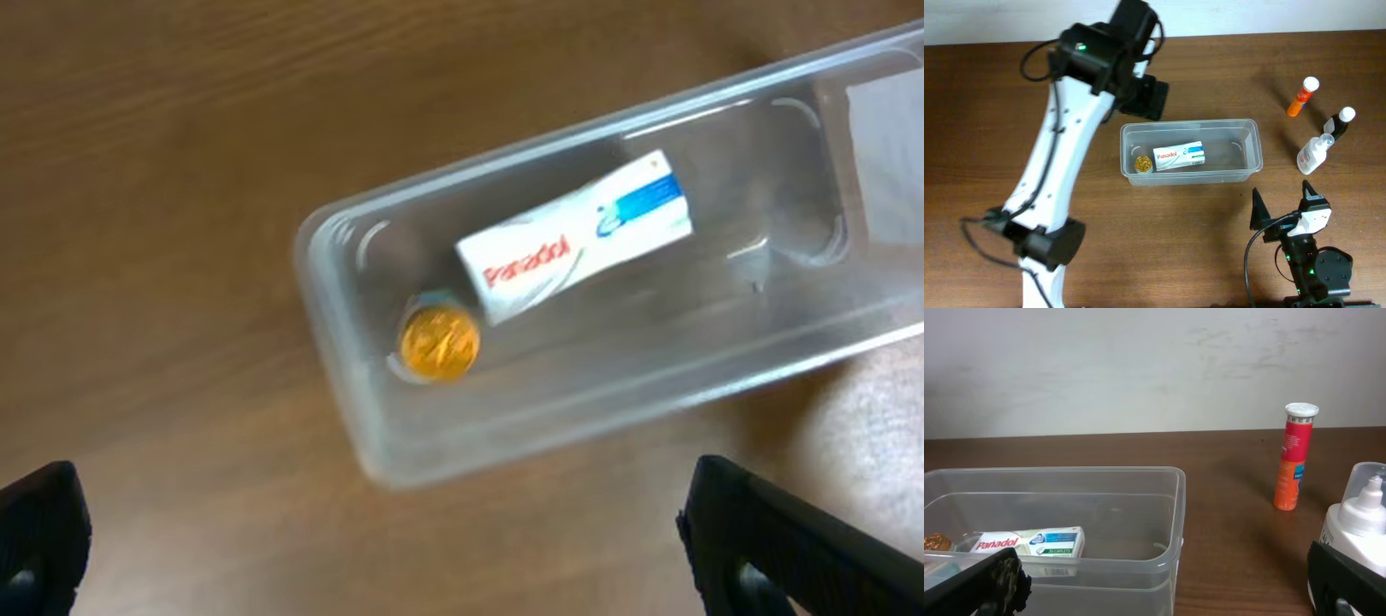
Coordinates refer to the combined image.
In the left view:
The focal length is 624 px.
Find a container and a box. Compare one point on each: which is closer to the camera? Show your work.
Container: pixel (333, 319), depth ≈ 37.0 cm
Box: pixel (572, 240), depth ≈ 32.7 cm
Comparison: 32.7 < 37.0
Answer: box
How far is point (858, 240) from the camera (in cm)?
36.4
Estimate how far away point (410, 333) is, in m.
0.322
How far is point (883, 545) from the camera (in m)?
0.065
